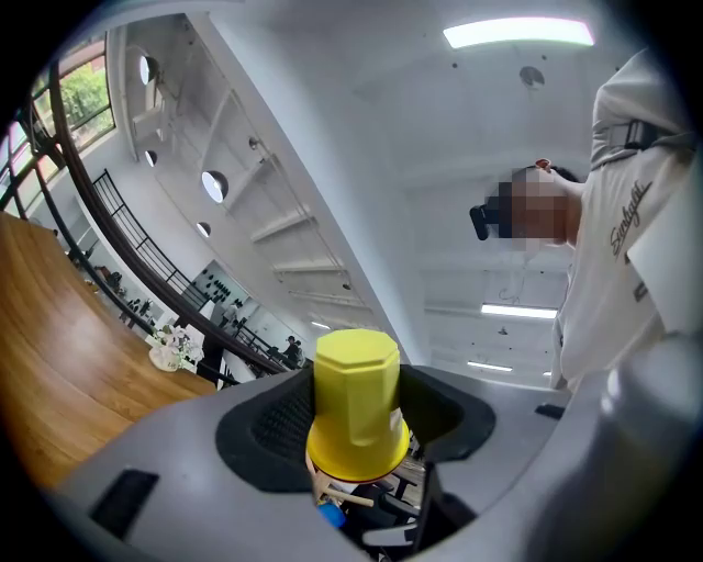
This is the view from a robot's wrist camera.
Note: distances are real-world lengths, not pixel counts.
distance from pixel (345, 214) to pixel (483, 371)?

627.5 cm

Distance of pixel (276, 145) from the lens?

100.4 cm

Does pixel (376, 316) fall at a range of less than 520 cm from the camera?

yes

